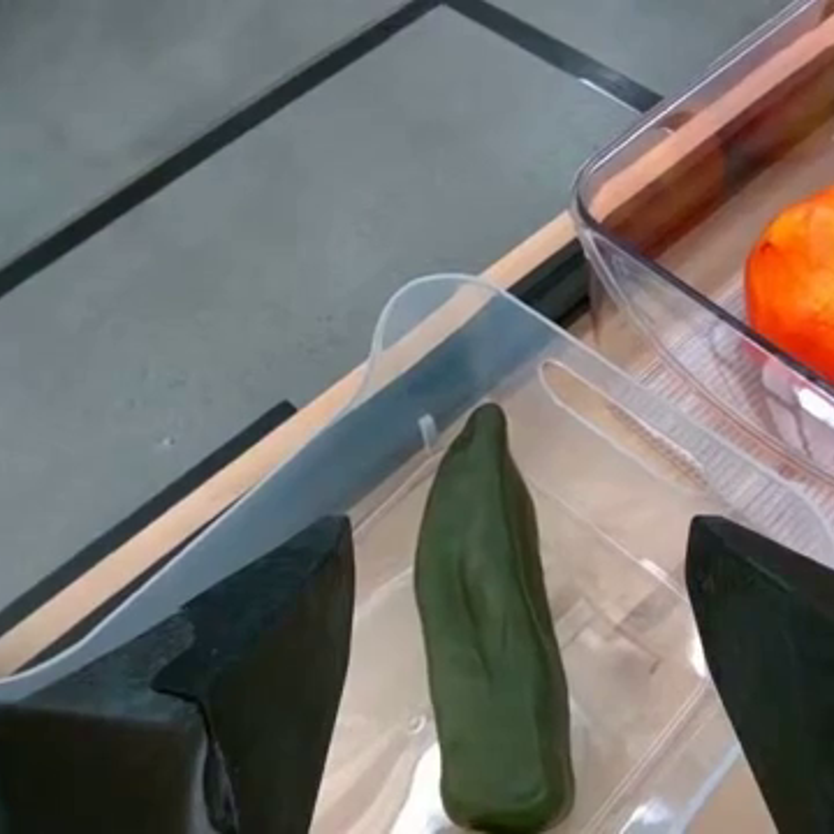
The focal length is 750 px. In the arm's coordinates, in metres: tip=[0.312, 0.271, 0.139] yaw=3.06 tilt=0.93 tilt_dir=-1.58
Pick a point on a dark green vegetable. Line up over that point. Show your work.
Dark green vegetable: pixel (492, 626)
Spot straight below the gripper: (529, 714)
Error right in the picture: about -0.009 m
Error up in the picture: about 0.024 m
Picture right, in the arm's axes = (cos(yaw), sin(yaw)) = (cos(3.06), sin(3.06)) = (-0.997, 0.082)
Picture up, in the arm's axes = (-sin(yaw), cos(yaw)) = (-0.082, -0.997)
Move = error right * picture right + error up * picture up = -0.009 * (-0.997, 0.082) + 0.024 * (-0.082, -0.997) = (0.007, -0.025) m
Target = tip + move = (0.312, 0.271) + (0.007, -0.025) = (0.319, 0.246) m
Length of the move = sqrt(0.007^2 + (-0.025)^2) = 0.026 m
Lined up before the move (within 0.02 m)? 0.026 >= 0.02, so no
